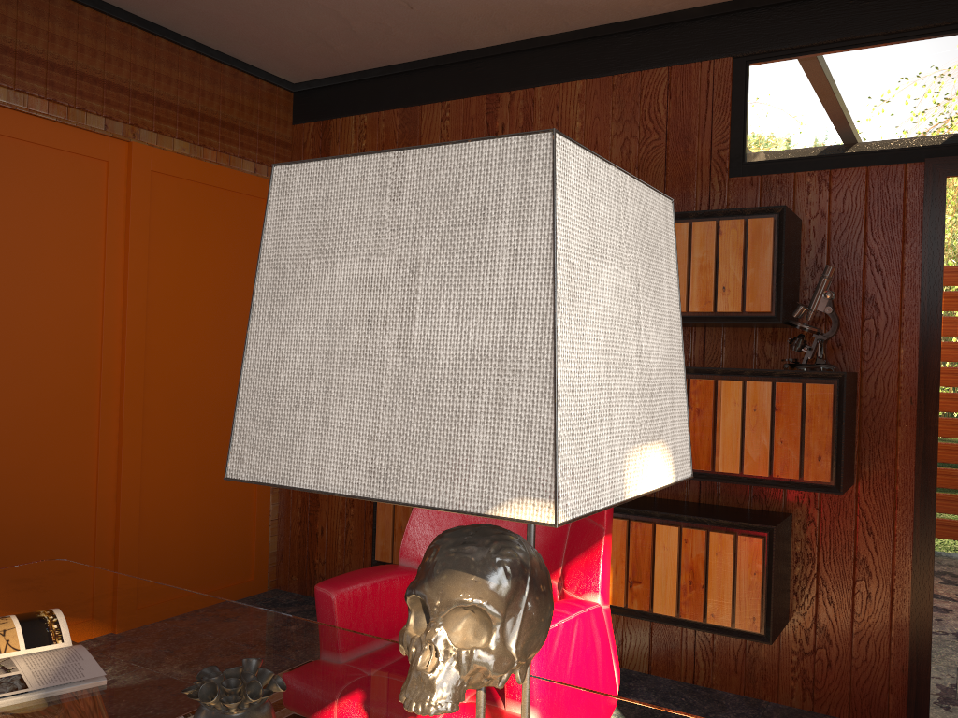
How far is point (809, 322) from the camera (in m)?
2.700
